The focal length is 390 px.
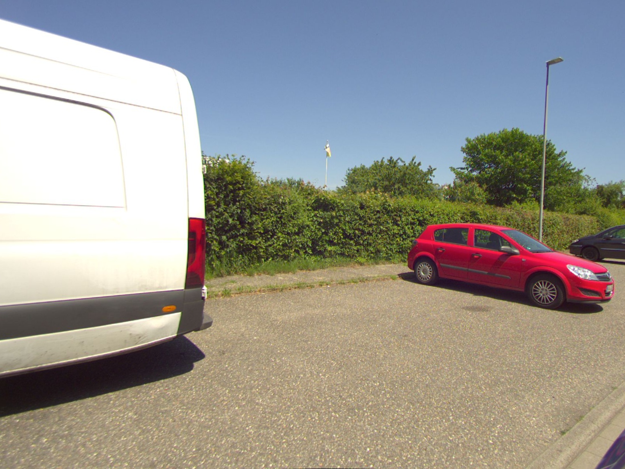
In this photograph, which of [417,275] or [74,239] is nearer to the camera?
[74,239]

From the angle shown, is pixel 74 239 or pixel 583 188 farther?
pixel 583 188

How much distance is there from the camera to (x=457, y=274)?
27.3ft

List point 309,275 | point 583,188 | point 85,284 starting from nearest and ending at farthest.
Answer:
point 85,284
point 309,275
point 583,188

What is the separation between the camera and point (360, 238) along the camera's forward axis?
36.3 ft

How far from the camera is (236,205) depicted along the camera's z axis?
26.9 ft

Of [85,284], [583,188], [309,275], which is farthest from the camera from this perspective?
[583,188]

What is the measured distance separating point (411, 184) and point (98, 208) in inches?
1033

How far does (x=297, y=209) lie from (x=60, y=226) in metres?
7.14

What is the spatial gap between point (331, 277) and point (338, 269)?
137 cm

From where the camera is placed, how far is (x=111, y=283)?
294cm

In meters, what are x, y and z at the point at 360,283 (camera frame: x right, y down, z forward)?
(1.06, 1.04, 8.50)

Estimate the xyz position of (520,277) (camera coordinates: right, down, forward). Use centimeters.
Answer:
(403, 80, 731)

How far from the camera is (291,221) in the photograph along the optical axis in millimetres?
9524

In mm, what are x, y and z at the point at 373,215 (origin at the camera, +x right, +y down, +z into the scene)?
(1802, -517, 11266)

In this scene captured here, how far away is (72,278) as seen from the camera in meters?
2.77

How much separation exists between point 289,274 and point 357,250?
2.99m

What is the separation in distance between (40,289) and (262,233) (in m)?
6.48

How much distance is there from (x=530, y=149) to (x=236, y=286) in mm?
31279

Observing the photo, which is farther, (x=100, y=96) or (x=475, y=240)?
(x=475, y=240)

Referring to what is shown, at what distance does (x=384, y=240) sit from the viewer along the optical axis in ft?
37.6

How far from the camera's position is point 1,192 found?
2.56 metres

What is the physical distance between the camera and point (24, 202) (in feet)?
8.63
